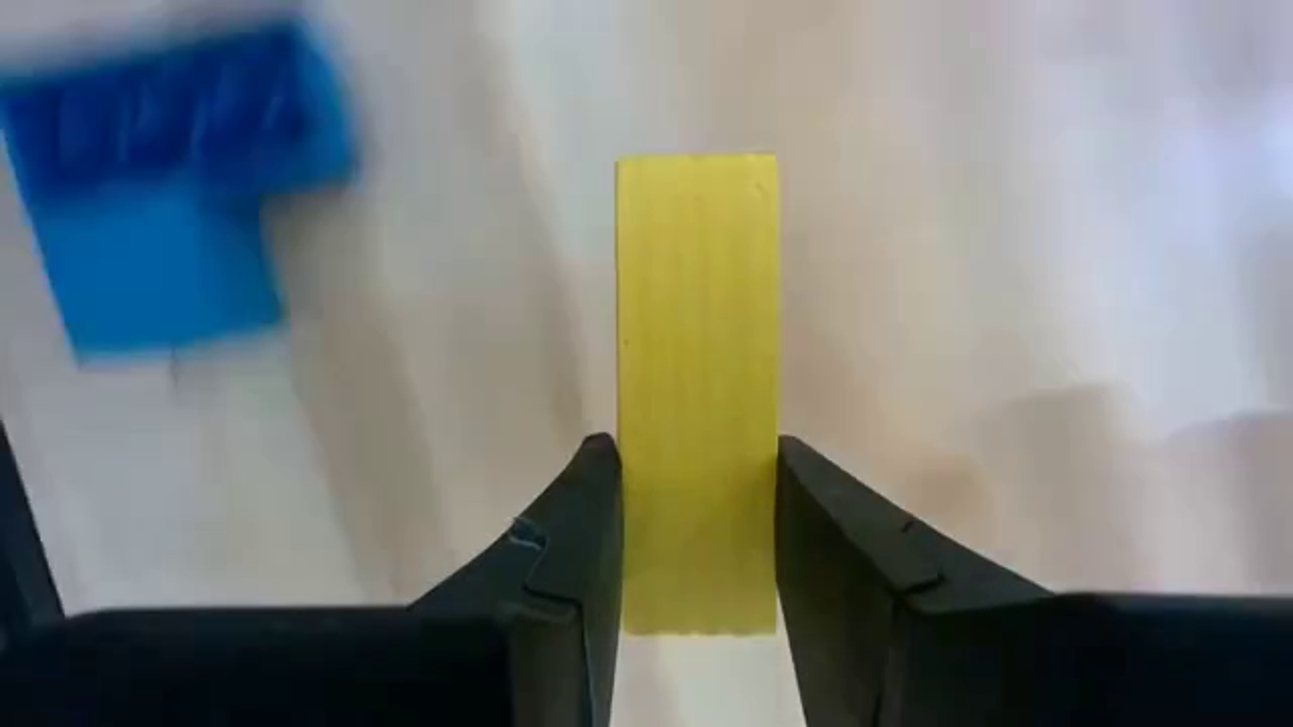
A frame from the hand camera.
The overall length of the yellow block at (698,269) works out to 69 millimeters.
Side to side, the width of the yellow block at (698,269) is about 23 millimeters.
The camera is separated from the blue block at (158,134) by 123 millimeters.
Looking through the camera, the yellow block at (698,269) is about 95 millimeters away.
